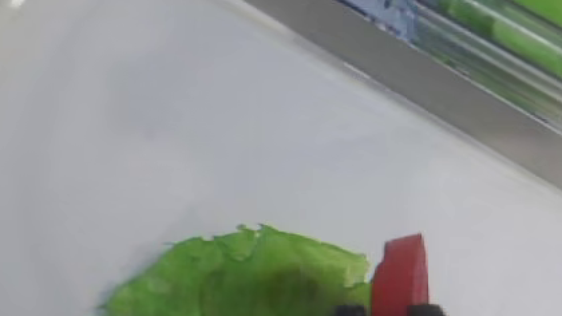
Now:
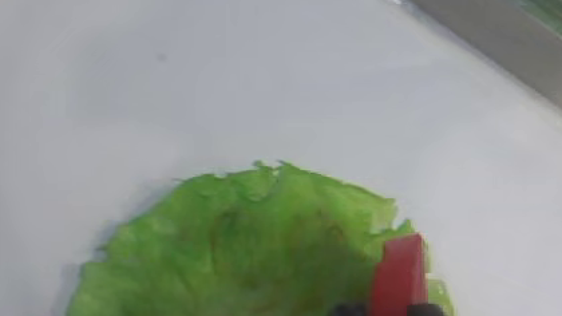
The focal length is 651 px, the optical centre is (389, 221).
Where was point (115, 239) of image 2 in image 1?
[115, 297]
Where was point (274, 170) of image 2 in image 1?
[256, 232]
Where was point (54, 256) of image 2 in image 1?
out of view
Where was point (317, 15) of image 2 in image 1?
[291, 93]
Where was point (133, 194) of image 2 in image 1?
[130, 259]
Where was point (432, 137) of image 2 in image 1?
[398, 193]
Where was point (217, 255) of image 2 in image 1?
[203, 308]
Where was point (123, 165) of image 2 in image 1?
[121, 234]
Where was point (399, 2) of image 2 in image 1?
[363, 77]
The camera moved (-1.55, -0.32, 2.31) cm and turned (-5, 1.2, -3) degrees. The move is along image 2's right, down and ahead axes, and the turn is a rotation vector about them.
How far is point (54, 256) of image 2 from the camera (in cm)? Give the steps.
In image 1: out of view, so can't triangulate
Estimated depth ≈ 20.0 cm
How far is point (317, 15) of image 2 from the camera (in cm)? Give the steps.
In image 1: (291, 93)
Lens distortion: small
Without the rotation = (291, 93) rotated by (5, -1.2, 3) degrees = (283, 27)
Disparity in x = 283 − 317 = -34 px
Pixels from centre = 283 − 389 = -106 px
Depth = (focal length × move right − pixels from centre × move ahead) ÷ disparity = (651 × (-1.55) − (-106) × 2.31) ÷ (-34) = (-1009.05 − (-244.86)) ÷ (-34) = -764.19 ÷ (-34) = 22.5 cm
